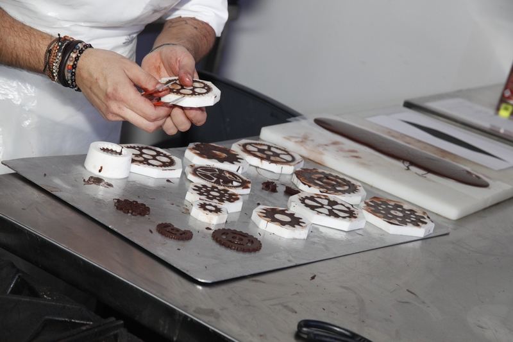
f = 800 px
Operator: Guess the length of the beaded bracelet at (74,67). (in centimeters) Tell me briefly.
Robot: About 6.4 cm.
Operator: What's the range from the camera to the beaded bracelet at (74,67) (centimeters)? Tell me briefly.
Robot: 111.2 cm.
